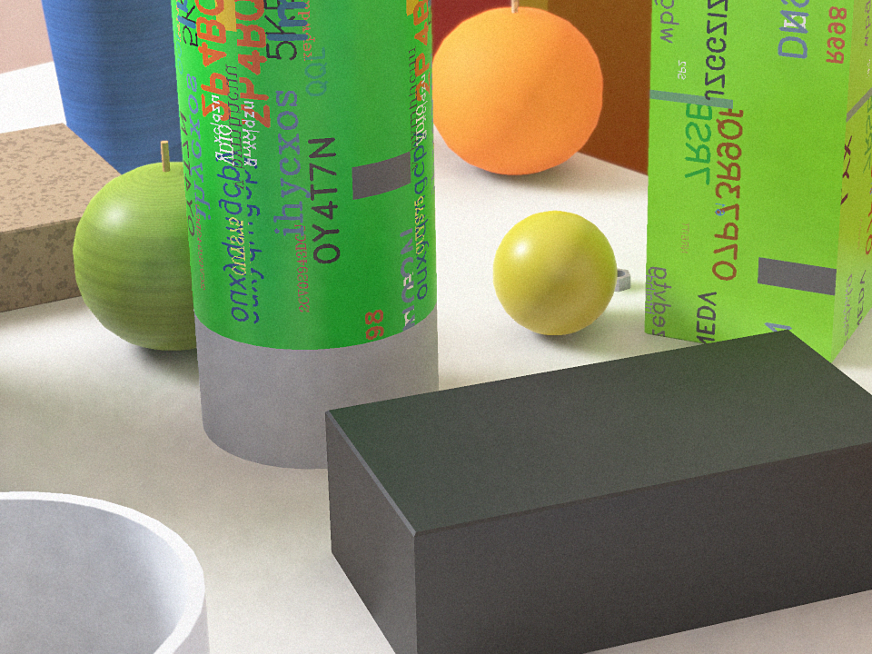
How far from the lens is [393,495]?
20.54 inches

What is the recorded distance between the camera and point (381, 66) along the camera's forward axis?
1.932ft

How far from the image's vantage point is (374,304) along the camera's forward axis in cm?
61.6

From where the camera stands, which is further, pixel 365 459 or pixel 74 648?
pixel 365 459

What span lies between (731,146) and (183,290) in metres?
0.185

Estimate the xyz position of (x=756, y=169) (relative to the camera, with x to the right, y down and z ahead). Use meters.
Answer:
(0.104, -0.051, 0.676)

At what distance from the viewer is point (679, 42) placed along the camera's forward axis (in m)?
0.671

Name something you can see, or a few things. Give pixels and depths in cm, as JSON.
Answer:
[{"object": "ball", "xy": [554, 272], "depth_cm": 69.3}]

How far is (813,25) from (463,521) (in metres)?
0.228

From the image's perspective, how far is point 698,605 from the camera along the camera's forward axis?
1.782ft

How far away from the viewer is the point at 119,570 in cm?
42.0

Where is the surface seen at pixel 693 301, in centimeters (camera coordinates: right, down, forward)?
(8.7, -0.9, 70.4)

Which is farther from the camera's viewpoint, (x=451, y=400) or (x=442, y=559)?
(x=451, y=400)

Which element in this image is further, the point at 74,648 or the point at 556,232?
the point at 556,232

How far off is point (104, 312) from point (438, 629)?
221 mm

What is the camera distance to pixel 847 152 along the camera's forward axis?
664 millimetres

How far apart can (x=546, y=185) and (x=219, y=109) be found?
0.282 m

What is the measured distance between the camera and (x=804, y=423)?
1.816ft
